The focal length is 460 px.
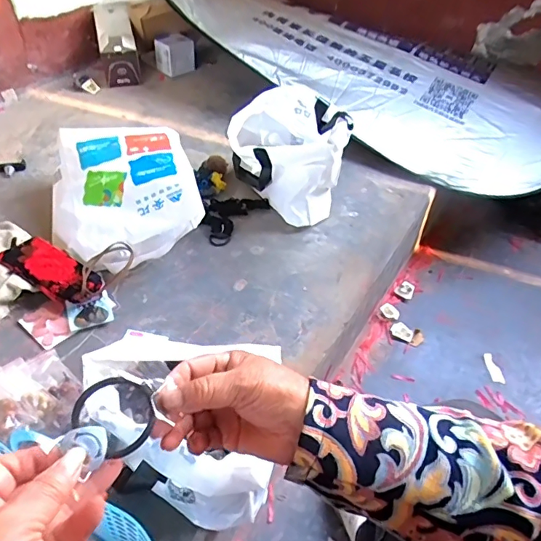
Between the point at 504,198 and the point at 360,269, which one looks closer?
the point at 360,269

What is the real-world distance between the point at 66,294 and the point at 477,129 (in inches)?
46.30

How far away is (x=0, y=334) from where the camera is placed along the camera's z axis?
79.8cm

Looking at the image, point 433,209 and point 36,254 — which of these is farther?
point 433,209

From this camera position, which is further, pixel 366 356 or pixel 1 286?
pixel 366 356

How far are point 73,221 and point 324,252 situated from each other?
52.3cm

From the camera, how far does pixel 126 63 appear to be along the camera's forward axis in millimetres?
1496

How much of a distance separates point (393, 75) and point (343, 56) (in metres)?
0.19

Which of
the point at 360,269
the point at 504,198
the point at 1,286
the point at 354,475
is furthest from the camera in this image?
the point at 504,198

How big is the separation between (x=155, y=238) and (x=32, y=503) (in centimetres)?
69.8

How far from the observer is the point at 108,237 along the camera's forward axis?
0.92 meters

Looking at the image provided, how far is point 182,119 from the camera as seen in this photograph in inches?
55.75

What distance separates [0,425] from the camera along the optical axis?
601 millimetres

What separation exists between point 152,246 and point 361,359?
1.699ft

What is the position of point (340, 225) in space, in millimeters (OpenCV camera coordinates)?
(164, -104, 1083)

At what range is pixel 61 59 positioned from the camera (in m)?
1.50

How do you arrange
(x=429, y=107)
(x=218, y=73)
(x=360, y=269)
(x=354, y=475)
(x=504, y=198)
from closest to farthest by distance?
(x=354, y=475)
(x=360, y=269)
(x=504, y=198)
(x=429, y=107)
(x=218, y=73)

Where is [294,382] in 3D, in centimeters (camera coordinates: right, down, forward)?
(1.7, 8.0, 33.2)

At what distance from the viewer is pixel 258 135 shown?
1184 millimetres

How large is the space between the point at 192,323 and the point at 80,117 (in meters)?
0.84

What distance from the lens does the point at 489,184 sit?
122.0 cm

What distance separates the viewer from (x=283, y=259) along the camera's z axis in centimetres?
98.4

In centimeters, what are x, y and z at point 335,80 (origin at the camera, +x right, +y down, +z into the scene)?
(20.2, -59.0, 143.9)
